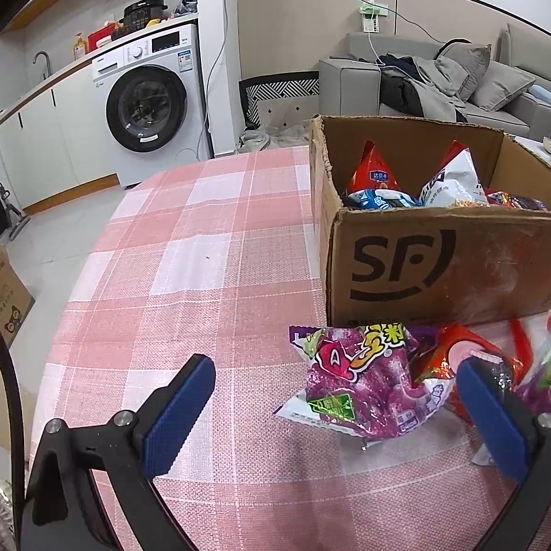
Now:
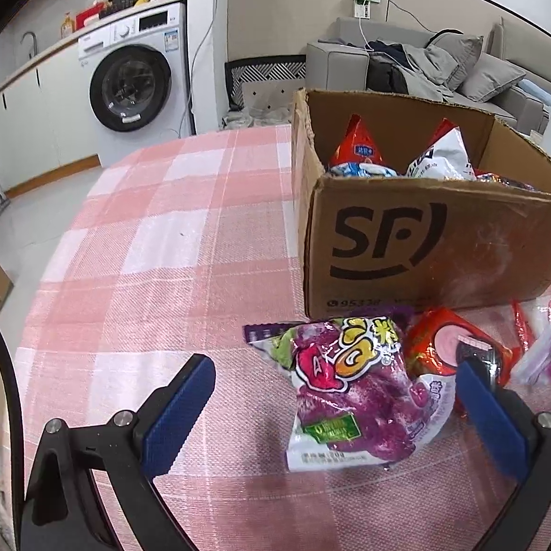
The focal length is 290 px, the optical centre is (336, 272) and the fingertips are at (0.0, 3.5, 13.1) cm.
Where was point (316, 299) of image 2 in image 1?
[338, 320]
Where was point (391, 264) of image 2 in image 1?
[406, 286]
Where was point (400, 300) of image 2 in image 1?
[415, 318]
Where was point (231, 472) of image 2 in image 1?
[258, 479]
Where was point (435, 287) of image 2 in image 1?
[448, 305]
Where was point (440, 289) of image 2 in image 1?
[453, 307]
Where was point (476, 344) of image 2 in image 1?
[488, 358]
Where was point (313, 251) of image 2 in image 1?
[334, 277]
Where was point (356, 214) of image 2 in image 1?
[372, 242]
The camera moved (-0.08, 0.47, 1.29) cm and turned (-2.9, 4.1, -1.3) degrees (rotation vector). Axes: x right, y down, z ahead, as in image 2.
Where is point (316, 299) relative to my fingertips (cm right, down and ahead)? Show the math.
Match in image 1: (338, 320)
Lens distortion: small
Without the rotation = (338, 320) rotated by (2.9, -4.1, 1.3) degrees = (316, 305)
Shift in y = 305 − 299 = 6 px, too small to triangulate
Estimated depth ≈ 16.7 cm
Right of the camera = (x − centre x) × depth / focal length = (316 − 336) × 16.7 / 290 = -1.2 cm
Down from the camera = (y − centre y) × depth / focal length = (299 − 272) × 16.7 / 290 = 1.6 cm
Offset = (right, down, depth) − fingertips = (-1.2, 1.6, 16.7) − (0.0, 3.5, 13.1) = (-1.2, -1.9, 3.6) cm
Between the fingers? no
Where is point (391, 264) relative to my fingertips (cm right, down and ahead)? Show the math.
Match in image 1: (406, 286)
Lens distortion: small
Without the rotation = (406, 286) rotated by (2.9, -4.1, 1.3) degrees = (384, 273)
Shift in y = 273 − 264 = 9 px, too small to triangulate
Estimated depth ≈ 14.9 cm
Right of the camera = (x − centre x) × depth / focal length = (391 − 336) × 14.9 / 290 = 2.8 cm
Down from the camera = (y − centre y) × depth / focal length = (264 − 272) × 14.9 / 290 = -0.4 cm
Offset = (right, down, depth) − fingertips = (2.8, -0.4, 14.9) − (0.0, 3.5, 13.1) = (2.8, -3.9, 1.8) cm
Between the fingers? no
